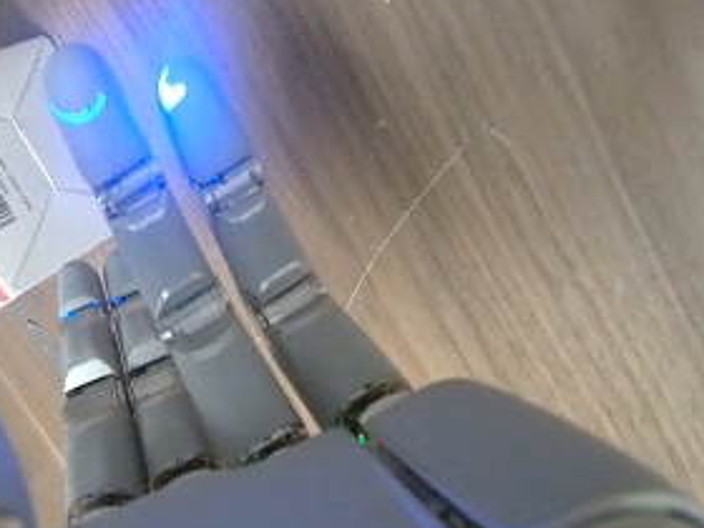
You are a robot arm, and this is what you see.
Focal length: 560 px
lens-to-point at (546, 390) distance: 9 inches
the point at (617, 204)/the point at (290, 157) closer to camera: the point at (617, 204)
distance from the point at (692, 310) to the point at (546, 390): 2 inches
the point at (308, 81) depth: 8 inches
